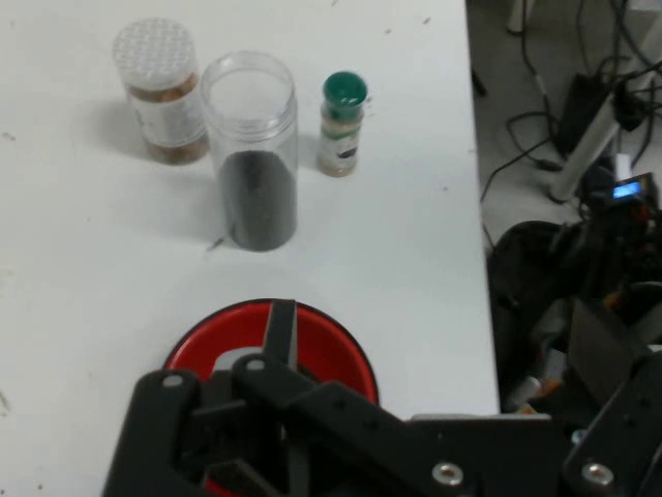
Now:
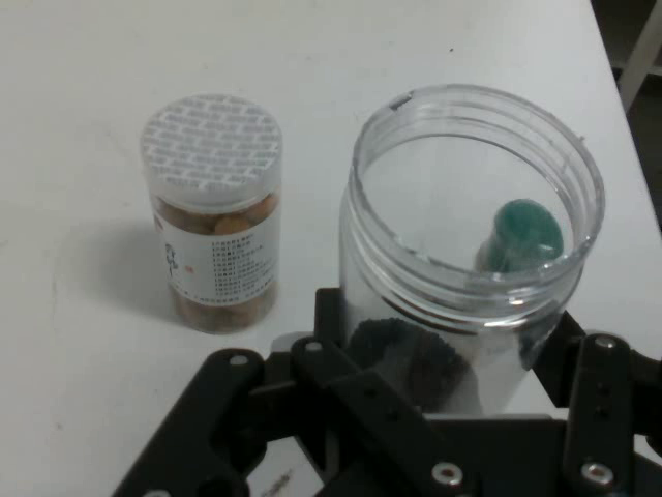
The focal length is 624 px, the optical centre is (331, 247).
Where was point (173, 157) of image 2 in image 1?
[131, 59]
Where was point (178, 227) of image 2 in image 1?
[140, 99]
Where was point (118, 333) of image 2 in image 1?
[115, 168]
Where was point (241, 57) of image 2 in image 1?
out of view
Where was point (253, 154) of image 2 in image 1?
[177, 54]
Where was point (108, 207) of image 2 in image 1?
[98, 89]
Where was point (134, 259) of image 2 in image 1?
[119, 122]
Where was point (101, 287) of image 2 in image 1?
[101, 141]
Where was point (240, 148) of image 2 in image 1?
[169, 51]
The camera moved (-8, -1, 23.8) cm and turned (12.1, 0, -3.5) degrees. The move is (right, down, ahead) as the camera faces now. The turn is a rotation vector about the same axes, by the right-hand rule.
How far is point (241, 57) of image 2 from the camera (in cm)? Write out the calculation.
Same point in image 1: out of view, so can't triangulate
Depth by eye ~ 52.1 cm
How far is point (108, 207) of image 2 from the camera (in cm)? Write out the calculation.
Same point in image 1: (98, 89)
Lens distortion: small
Corrected for the turn = (98, 89) rotated by (-12.1, 0, 3.5) degrees = (111, 211)
Shift in y = 211 - 207 = 4 px, too small to triangulate
Depth by eye ~ 41.0 cm
